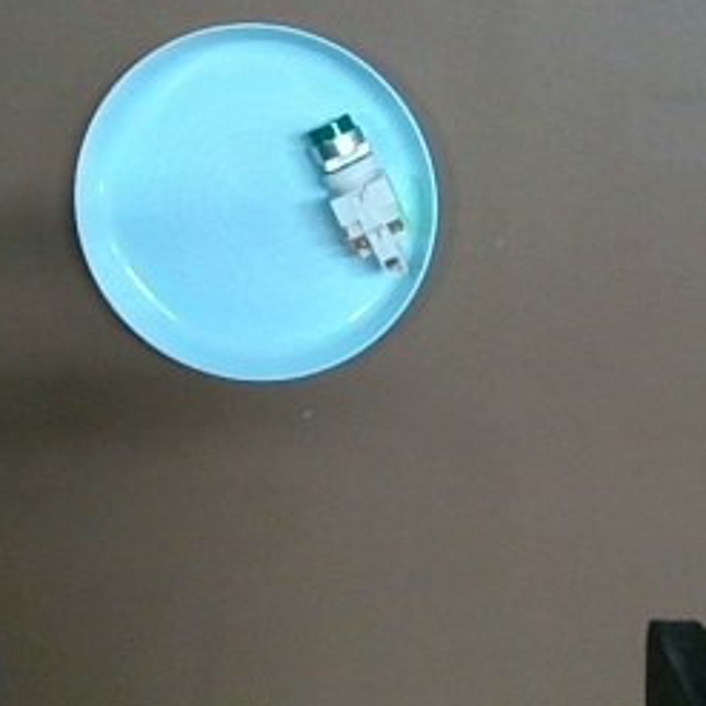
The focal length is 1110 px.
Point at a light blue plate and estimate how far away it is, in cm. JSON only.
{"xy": [210, 235], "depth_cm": 57.9}
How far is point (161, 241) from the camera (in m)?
0.579
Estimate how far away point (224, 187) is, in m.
0.574
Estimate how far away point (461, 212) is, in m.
0.577
